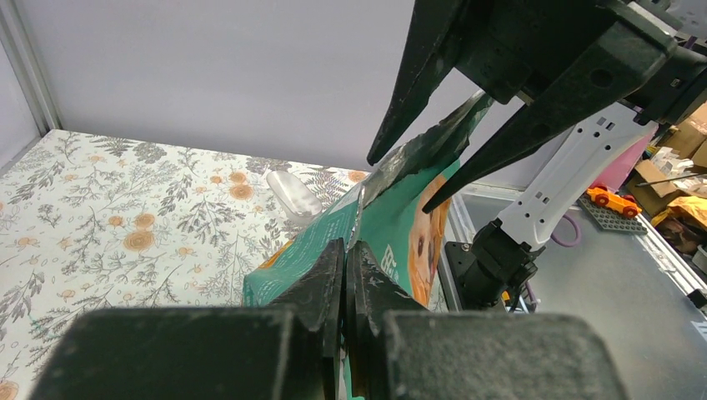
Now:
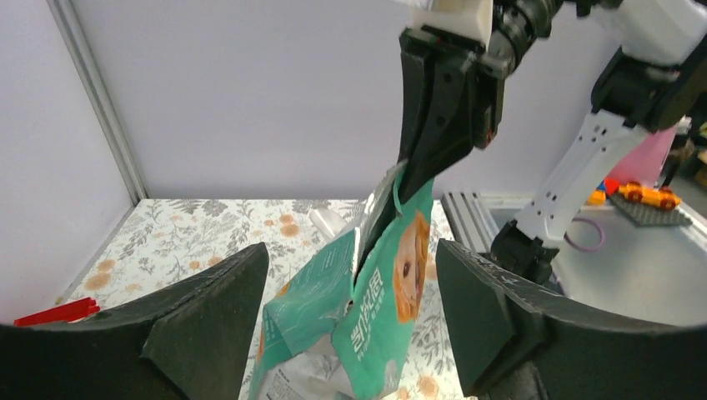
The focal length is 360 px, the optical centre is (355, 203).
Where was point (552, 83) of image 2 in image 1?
hidden
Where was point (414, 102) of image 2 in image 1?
moved
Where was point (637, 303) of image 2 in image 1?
[597, 310]
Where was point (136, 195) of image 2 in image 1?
[44, 123]
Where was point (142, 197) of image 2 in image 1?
[54, 127]
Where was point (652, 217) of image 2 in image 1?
[613, 223]
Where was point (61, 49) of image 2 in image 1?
out of view
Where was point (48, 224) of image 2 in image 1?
out of view
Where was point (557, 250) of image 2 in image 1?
[540, 252]
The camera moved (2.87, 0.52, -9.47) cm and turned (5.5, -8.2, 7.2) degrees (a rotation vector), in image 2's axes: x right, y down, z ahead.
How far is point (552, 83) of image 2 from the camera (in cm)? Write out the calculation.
In image 1: hidden, so can't triangulate
Estimated depth ≈ 73.5 cm
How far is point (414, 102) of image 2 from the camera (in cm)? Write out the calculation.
In image 1: it moved, so can't triangulate
Estimated depth ≈ 26.7 cm
